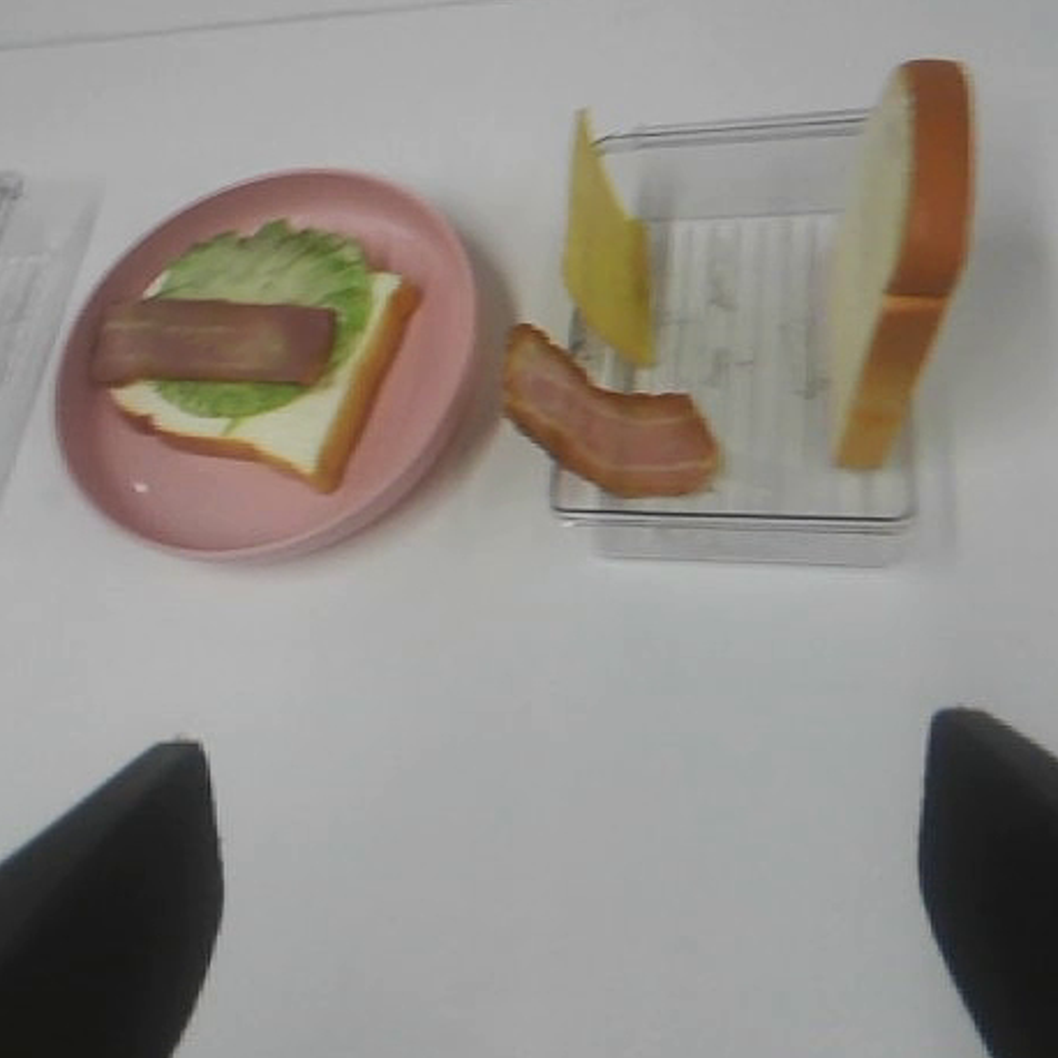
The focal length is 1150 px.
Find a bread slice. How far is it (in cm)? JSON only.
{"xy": [906, 218], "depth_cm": 35.4}
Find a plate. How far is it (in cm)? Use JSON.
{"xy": [213, 507], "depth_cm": 51.7}
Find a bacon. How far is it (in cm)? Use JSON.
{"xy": [645, 444], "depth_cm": 47.4}
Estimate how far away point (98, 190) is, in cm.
63.3
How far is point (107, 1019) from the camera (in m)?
0.093
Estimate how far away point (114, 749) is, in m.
0.482
